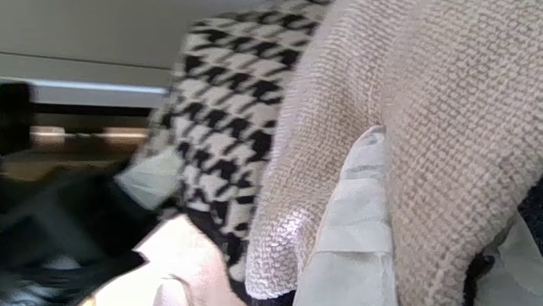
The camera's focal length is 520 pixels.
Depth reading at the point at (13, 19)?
46.0 cm
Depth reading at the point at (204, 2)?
53.5 cm
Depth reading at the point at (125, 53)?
50.5 cm
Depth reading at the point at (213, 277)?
143.1 cm
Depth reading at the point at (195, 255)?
152.4 cm
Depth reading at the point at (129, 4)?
50.2 cm
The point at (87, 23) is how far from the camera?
48.8 cm
